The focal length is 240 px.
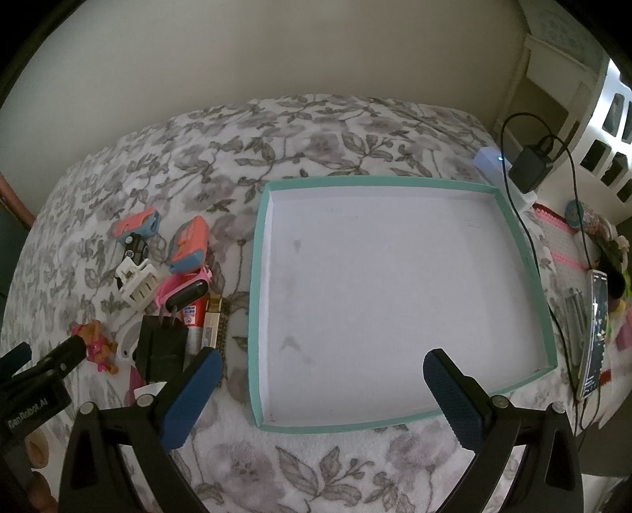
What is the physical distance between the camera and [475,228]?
0.783 feet

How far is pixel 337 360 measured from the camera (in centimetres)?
19.0

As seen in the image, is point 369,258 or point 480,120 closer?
point 369,258

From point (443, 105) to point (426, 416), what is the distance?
582mm

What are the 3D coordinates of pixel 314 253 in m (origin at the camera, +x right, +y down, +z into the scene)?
(-0.006, -0.023, 0.230)

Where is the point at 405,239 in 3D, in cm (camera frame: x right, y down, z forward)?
(8.6, -4.0, 23.4)

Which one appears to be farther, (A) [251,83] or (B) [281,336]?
(A) [251,83]

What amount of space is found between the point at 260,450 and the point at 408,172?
34.6 cm

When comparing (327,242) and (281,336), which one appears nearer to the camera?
(281,336)

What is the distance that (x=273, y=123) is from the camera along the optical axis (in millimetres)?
334

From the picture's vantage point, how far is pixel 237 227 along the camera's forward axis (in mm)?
250

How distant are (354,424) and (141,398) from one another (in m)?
0.142

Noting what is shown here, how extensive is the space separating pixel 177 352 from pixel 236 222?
150 millimetres

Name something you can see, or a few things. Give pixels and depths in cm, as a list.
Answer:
- bare teal tray (259, 300): 18.8 cm

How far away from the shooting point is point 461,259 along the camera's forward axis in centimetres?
22.3

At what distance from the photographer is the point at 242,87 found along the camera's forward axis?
38.1 cm

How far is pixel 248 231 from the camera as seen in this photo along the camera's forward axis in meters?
0.247

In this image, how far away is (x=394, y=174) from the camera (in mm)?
277
